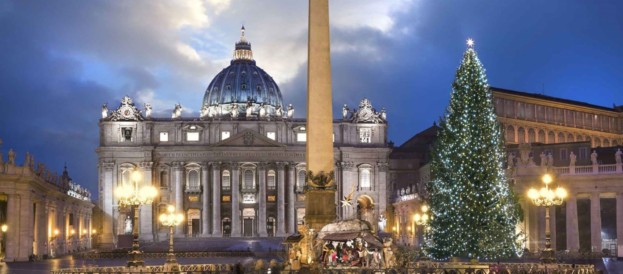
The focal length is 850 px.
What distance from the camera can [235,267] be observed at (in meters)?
26.1

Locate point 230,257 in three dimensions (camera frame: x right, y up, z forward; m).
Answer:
(-6.03, -8.97, 63.25)

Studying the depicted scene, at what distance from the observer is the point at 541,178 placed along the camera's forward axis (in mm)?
57594

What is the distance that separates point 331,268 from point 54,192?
45856mm

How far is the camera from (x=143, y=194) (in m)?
34.5

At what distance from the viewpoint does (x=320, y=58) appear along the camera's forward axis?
28.1m

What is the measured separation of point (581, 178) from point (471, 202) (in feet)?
68.4

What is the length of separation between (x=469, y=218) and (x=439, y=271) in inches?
684

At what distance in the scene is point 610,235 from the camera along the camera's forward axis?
195 ft

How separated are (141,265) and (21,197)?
26.7m

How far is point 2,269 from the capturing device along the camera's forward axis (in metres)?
44.7

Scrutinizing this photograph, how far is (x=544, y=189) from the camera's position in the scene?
34.2m

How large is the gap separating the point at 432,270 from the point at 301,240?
588cm

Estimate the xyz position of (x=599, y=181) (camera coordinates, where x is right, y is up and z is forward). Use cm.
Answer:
(1935, -301, 5738)

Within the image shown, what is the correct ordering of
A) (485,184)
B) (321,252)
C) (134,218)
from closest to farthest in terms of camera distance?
(321,252) < (134,218) < (485,184)

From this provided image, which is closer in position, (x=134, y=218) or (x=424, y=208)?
(x=134, y=218)

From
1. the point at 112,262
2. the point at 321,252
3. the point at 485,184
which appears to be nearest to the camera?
the point at 321,252

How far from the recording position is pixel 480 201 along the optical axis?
40062 mm

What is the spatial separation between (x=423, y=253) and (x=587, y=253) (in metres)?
13.0

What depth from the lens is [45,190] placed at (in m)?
63.1

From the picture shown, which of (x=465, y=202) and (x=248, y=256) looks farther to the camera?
(x=248, y=256)

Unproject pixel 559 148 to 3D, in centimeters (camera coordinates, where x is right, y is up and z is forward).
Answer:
(2059, -100, 7081)

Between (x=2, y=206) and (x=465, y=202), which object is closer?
(x=465, y=202)
